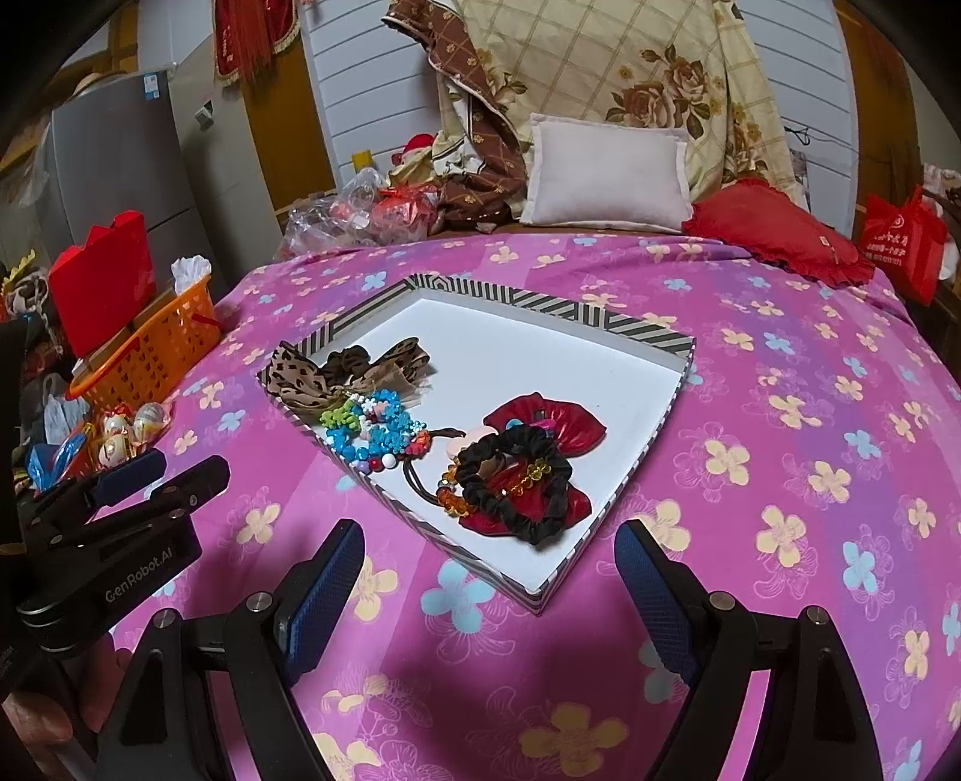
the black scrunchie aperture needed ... 2.0 in
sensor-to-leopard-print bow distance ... 10.5 in
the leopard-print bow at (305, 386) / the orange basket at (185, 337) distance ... 15.8 in
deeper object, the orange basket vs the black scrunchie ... the orange basket
